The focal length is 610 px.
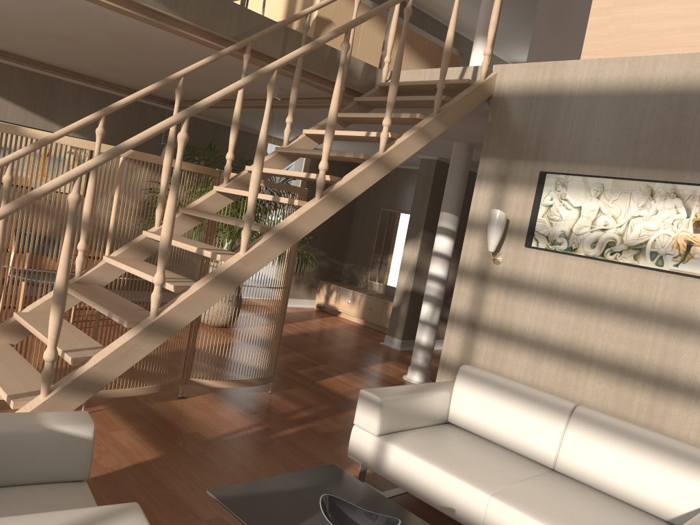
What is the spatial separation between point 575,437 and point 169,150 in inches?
109

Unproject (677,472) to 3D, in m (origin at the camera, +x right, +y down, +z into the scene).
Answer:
(1.49, 0.95, 2.75)

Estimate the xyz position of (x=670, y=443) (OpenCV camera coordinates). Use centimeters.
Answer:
(150, 84, 283)

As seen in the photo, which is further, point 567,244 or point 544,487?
point 567,244

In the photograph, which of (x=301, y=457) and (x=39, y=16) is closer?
(x=301, y=457)

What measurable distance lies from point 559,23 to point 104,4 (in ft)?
20.5

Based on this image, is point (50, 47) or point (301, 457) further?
point (50, 47)

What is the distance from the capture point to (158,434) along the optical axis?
363 cm

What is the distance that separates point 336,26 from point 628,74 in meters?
3.07

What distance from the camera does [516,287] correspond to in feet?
12.9

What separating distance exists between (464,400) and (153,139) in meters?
5.32

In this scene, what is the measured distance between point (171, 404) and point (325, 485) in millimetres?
1862

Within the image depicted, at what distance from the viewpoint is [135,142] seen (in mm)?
2528

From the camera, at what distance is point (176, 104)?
361 centimetres

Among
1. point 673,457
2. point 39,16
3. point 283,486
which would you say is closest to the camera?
point 283,486

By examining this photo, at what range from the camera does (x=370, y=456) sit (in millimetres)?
3211

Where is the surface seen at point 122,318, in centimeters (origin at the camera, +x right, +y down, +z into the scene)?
(-103, 26, 275)

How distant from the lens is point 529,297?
385 cm

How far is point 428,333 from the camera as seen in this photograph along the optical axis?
5999mm

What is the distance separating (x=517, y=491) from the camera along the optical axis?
9.07 feet

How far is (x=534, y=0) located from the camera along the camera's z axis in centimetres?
885

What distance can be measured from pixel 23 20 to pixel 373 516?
434 centimetres

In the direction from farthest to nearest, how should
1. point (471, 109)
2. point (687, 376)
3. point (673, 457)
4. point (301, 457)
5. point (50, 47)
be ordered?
point (50, 47), point (471, 109), point (301, 457), point (687, 376), point (673, 457)
